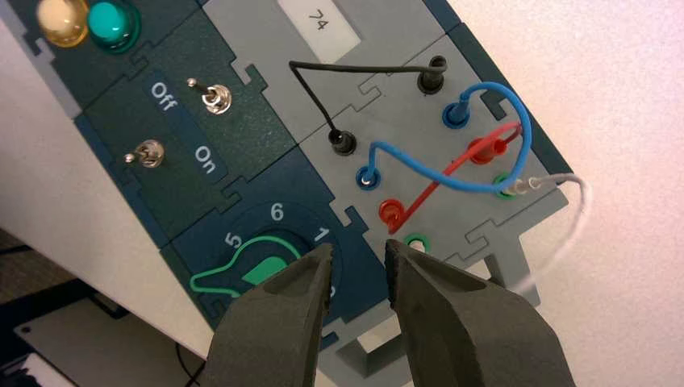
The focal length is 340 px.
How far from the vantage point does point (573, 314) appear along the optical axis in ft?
0.857

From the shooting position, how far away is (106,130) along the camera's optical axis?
209mm

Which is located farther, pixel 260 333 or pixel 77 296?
pixel 77 296

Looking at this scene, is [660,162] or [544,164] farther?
[660,162]

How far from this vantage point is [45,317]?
0.460 meters

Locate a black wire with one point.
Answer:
(305, 85)

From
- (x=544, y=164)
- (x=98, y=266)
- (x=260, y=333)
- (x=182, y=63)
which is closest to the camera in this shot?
(x=260, y=333)

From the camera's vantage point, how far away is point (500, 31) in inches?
10.18

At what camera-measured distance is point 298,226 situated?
196 mm

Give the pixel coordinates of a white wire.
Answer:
(560, 177)

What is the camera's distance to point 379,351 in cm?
21.9

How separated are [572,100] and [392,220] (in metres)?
0.181

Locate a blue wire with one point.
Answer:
(497, 87)

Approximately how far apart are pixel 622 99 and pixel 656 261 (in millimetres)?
123

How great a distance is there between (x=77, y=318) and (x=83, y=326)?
0.64 inches

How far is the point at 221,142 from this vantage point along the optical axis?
19.9 cm

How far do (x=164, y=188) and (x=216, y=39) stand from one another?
9.3cm

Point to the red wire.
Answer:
(429, 192)

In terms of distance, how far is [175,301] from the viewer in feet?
1.003

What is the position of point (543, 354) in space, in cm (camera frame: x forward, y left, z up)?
(7.0, -4.2, -3.4)

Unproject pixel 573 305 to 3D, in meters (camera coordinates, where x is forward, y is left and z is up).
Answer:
(0.261, -0.178, -0.088)
